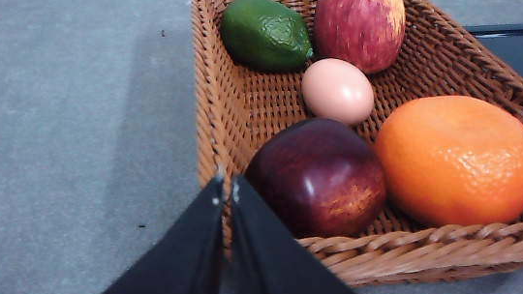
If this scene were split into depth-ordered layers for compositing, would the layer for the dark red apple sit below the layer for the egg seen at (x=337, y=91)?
no
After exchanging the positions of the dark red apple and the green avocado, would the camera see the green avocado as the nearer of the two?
yes
